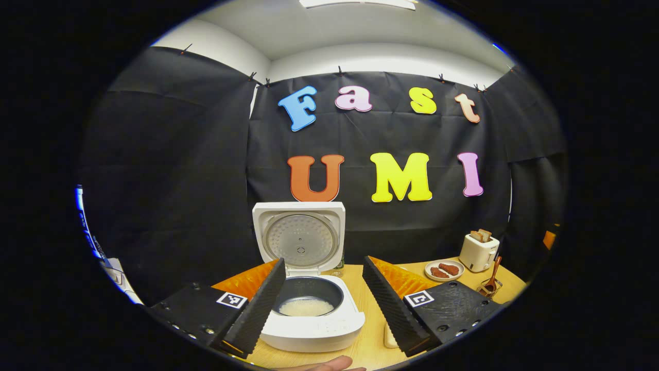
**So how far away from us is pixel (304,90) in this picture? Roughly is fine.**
91 cm

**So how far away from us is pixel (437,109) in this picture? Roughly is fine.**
79 cm

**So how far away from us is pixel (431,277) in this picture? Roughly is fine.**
50 cm

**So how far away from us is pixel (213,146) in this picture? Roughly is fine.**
67 cm

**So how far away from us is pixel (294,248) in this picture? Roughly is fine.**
40 cm

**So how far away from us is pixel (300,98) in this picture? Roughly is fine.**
92 cm

